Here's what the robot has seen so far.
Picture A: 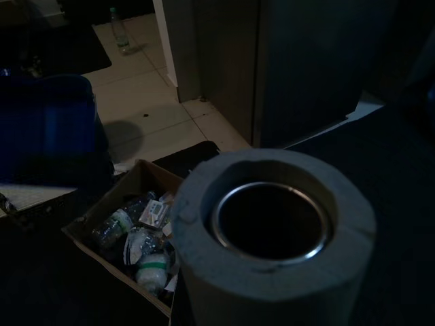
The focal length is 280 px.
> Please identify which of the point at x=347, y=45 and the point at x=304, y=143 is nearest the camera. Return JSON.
{"estimate": "point at x=347, y=45"}
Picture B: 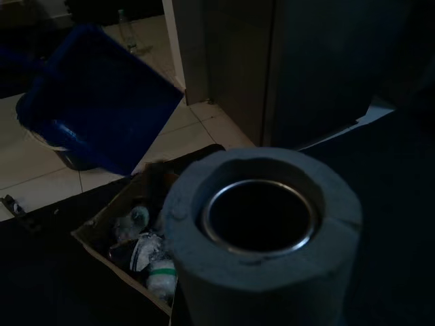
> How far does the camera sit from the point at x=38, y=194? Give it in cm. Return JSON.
{"estimate_cm": 97.1}
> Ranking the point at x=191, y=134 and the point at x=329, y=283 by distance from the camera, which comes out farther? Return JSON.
{"estimate": "point at x=191, y=134"}
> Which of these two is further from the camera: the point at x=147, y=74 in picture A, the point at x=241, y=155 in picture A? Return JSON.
{"estimate": "point at x=147, y=74 in picture A"}
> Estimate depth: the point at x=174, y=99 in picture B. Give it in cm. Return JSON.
{"estimate_cm": 71.6}
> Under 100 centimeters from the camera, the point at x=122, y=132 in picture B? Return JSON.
{"estimate": true}
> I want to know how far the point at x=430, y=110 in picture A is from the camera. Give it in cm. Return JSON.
{"estimate_cm": 103.4}
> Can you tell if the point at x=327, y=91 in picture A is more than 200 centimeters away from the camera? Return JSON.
{"estimate": false}
